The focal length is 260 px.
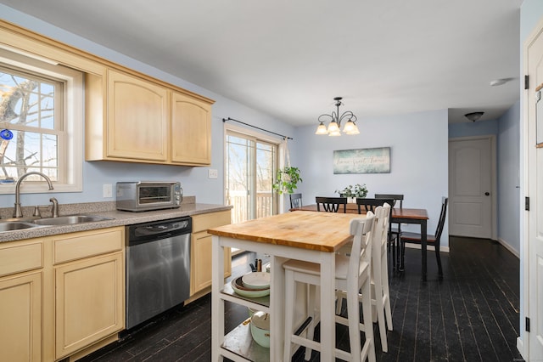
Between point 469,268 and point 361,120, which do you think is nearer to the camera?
point 469,268

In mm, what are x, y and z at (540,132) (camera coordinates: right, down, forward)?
(1577, -286, 1542)

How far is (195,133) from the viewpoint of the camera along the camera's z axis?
2.96 meters

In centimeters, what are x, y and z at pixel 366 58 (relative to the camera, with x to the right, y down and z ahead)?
(94, -122, 262)

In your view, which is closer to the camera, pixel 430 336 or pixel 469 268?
pixel 430 336

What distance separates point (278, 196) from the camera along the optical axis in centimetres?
545

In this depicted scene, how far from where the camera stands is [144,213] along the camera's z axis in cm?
226

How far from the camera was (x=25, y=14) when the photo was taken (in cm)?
194

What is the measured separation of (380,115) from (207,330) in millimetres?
4520

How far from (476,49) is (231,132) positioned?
10.1ft

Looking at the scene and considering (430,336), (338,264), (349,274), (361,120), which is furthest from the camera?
(361,120)

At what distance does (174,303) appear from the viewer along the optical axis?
7.52 ft

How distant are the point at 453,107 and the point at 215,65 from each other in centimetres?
393

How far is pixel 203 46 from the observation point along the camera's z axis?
94.5 inches

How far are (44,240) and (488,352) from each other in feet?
9.71

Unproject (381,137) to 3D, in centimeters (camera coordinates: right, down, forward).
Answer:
(208, -83, 498)

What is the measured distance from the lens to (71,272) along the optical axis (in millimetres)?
1663

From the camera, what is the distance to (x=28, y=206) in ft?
6.33

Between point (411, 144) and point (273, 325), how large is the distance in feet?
14.3

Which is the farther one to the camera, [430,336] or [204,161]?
[204,161]

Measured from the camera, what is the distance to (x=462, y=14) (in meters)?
1.94

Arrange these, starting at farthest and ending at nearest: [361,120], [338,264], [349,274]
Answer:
[361,120]
[338,264]
[349,274]

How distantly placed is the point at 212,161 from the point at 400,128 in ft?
11.3
